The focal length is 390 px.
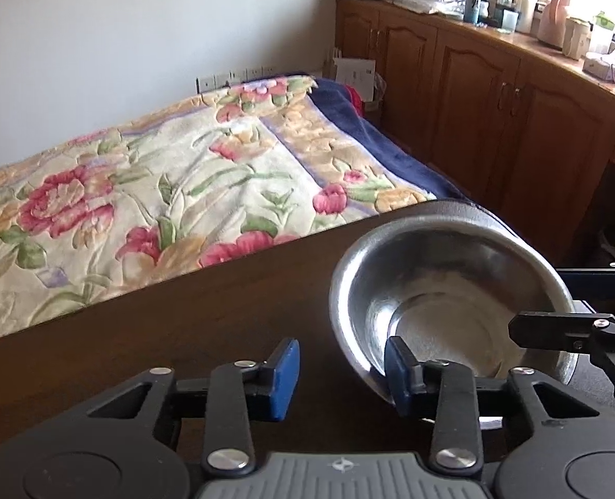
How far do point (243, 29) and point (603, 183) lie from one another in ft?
5.345

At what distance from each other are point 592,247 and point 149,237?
4.299 ft

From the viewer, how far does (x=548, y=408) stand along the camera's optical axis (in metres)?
0.075

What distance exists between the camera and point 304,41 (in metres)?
1.771

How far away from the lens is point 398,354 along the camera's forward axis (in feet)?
0.391

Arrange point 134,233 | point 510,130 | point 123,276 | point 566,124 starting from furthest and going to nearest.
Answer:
point 510,130, point 566,124, point 134,233, point 123,276

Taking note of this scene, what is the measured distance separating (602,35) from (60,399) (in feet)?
4.994

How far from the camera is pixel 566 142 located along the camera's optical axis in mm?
901

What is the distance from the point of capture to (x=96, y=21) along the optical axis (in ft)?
4.209

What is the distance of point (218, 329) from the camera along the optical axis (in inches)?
8.37

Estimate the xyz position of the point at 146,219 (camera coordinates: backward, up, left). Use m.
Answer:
(-0.708, 0.059, 0.314)

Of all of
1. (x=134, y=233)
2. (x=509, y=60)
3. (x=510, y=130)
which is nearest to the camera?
(x=134, y=233)

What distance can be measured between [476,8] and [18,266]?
1550 mm

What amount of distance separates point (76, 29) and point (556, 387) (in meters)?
1.889

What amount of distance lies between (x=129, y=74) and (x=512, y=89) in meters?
1.575

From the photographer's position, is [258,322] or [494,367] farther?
[258,322]

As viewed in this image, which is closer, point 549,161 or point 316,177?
point 316,177

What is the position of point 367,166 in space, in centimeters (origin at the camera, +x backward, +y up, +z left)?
(-81.7, 17.9, -12.8)

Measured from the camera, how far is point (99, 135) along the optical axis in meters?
0.984

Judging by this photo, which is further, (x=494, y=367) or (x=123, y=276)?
(x=123, y=276)

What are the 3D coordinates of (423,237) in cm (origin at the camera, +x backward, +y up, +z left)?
(-20.2, 0.7, -6.2)

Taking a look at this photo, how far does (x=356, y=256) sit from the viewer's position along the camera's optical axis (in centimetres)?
19.0

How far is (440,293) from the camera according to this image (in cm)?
20.9
